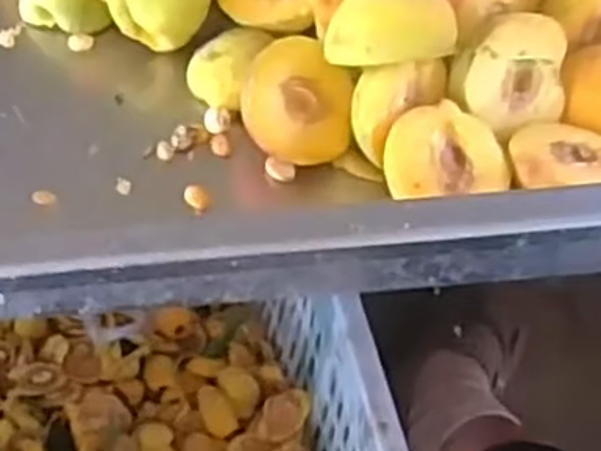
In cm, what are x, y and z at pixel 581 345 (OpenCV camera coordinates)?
(24.4, 10.6, 85.9)

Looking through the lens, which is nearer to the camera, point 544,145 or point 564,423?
point 544,145

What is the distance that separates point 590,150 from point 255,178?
163 millimetres

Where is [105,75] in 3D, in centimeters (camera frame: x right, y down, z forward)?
(-10.8, -8.3, 52.8)

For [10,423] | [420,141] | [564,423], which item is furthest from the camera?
[564,423]

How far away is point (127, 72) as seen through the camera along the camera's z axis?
53.1 cm

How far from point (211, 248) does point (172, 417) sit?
341 mm

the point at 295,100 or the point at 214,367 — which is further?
the point at 214,367

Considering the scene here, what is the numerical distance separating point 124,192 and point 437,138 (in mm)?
153

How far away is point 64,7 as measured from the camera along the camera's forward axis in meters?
0.52

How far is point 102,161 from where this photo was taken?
0.48 meters

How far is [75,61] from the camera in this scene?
52.6 cm

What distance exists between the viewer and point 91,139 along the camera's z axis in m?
0.49

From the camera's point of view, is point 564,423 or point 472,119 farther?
point 564,423

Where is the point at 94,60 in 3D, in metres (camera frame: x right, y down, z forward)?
(-0.114, -0.091, 0.527)

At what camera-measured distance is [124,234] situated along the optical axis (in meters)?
0.40

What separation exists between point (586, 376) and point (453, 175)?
1.489 feet

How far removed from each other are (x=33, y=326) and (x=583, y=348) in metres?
0.47

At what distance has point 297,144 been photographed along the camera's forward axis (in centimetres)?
47.5

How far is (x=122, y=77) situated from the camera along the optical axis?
531 millimetres

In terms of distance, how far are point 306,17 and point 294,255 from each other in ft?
0.55

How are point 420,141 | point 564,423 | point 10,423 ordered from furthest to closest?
point 564,423, point 10,423, point 420,141

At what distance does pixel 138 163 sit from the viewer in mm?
480
